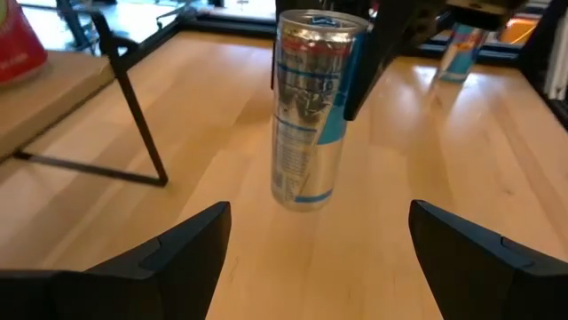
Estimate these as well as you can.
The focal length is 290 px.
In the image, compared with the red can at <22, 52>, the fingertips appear lower.
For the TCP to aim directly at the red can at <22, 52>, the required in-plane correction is 0.180 m left and 0.060 m up.
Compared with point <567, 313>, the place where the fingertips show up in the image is higher.
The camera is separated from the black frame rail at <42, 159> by 0.347 m.
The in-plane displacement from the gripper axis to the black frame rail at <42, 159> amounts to 0.309 m left and 0.059 m down.
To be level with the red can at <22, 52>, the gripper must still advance 0.099 m.
